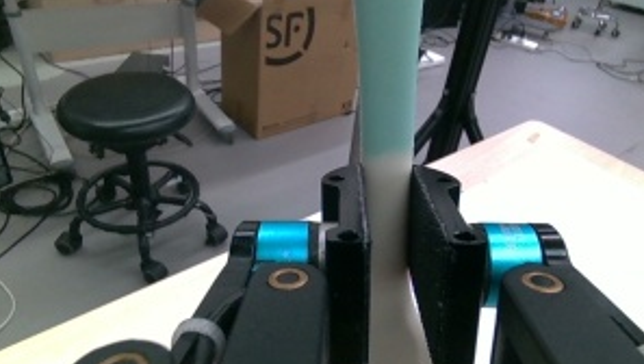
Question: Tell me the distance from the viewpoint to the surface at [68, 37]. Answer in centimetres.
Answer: It's 171 cm away.

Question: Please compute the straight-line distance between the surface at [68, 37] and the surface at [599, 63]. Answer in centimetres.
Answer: About 333 cm.

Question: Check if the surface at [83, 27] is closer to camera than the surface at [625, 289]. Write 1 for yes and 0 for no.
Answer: 0

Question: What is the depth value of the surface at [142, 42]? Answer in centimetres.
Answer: 188 cm or so.

